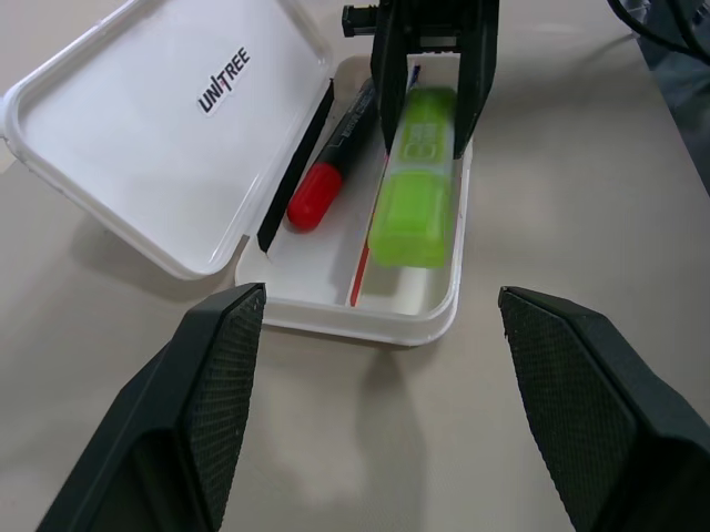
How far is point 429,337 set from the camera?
168mm

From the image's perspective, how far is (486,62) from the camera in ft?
0.57

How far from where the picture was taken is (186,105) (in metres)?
0.19

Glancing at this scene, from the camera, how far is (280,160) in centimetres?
23.0

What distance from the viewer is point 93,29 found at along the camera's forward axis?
0.521 feet

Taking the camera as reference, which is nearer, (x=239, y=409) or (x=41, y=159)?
(x=239, y=409)

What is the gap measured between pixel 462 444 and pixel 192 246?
12.9 centimetres

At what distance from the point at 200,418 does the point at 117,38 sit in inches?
6.66

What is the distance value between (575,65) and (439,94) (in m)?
0.14

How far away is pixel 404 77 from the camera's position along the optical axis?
0.20 meters

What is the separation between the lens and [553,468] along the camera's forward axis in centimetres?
7.7

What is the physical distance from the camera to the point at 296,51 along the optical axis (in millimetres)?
256

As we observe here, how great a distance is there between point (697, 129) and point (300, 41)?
0.753 feet

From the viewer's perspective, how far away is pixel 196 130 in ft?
0.63

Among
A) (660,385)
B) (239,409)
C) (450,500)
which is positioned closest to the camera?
(660,385)

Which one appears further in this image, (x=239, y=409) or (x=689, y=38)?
(x=689, y=38)

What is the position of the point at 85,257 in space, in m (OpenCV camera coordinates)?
(-0.138, -0.005, 0.222)

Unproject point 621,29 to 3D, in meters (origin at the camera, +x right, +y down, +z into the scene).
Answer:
(0.184, -0.165, 0.297)

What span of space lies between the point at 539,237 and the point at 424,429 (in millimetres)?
98

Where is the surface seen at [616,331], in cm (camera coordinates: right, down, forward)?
(4.3, 1.1, 7.1)

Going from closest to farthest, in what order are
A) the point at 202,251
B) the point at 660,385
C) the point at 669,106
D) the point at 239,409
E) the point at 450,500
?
the point at 660,385, the point at 239,409, the point at 450,500, the point at 202,251, the point at 669,106

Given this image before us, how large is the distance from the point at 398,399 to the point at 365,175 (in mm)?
125

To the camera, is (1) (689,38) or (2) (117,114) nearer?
(2) (117,114)
